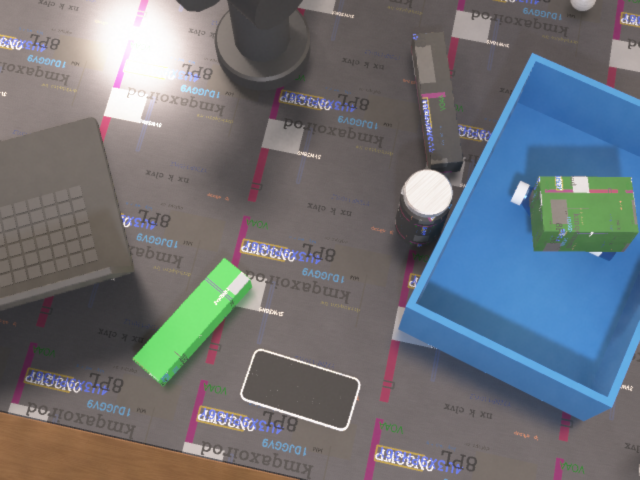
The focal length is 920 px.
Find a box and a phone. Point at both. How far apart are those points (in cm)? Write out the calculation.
Box: pixel (193, 322), depth ≈ 116.2 cm
Phone: pixel (300, 389), depth ≈ 116.7 cm
Gap across the image ≈ 16.0 cm
Depth gap = 116.7 - 116.2 = 0.5 cm
Distance = √(gap across the image² + depth gap²) = √(16.0² + 0.5²) = 16.0 cm
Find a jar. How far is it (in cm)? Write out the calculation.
Position in the image: (423, 207)
Edges: (400, 199), (446, 216)
Size in pixels = √((446 - 400)² + (216 - 199)²) = 49 px
True size ≈ 6.1 cm
Depth = focal length × true size / size in pixels = 920 × 6.1 / 49 = 114.5 cm
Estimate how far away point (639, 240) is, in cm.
123.3
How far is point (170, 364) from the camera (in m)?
1.145
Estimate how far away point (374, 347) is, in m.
1.192
